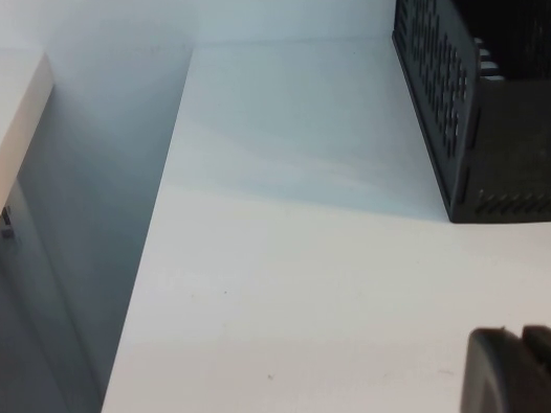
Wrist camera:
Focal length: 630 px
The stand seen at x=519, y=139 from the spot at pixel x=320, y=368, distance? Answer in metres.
0.166
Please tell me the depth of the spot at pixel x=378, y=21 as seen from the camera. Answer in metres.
0.593
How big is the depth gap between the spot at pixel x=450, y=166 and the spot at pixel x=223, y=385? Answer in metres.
0.085
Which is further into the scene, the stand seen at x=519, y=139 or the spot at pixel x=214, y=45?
spot at pixel x=214, y=45
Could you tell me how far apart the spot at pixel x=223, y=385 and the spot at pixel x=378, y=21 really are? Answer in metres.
0.408
